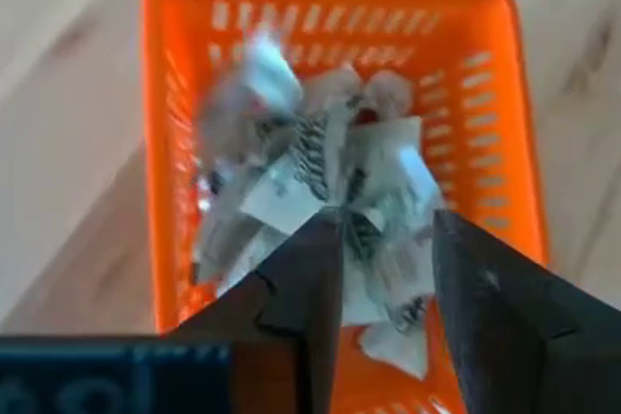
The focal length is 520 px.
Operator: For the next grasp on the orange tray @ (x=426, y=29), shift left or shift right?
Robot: Right for the orange tray.
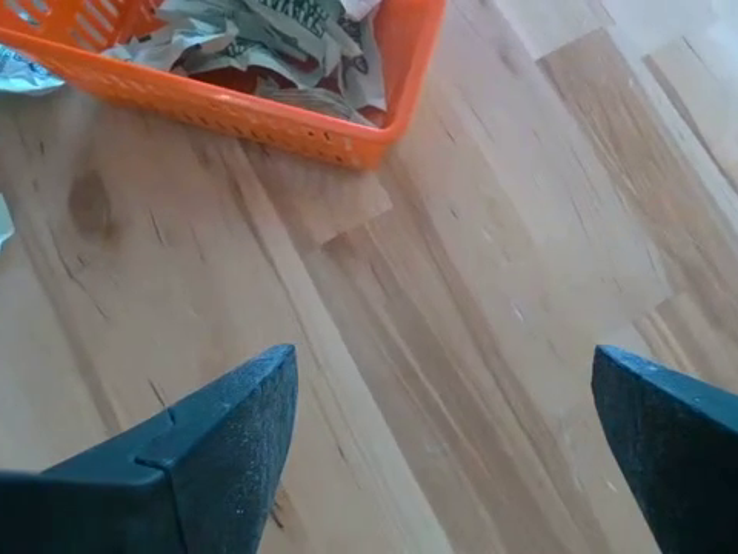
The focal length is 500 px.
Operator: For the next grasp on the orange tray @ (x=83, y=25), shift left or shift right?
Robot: Left for the orange tray.
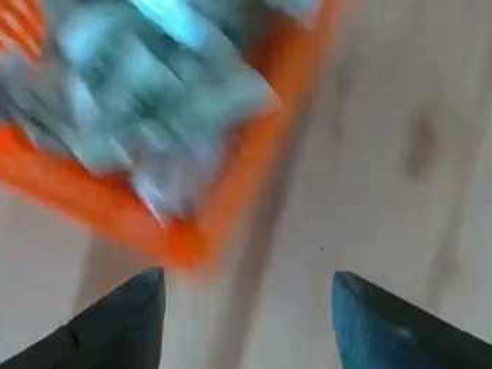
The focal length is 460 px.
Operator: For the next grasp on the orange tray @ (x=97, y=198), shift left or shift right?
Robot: Left for the orange tray.
